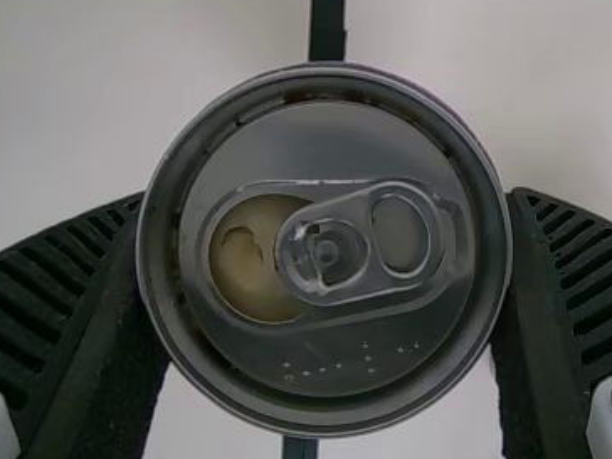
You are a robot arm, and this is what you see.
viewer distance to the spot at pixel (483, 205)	98 mm.
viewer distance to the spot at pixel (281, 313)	100 mm.
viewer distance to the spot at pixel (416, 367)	98 mm.
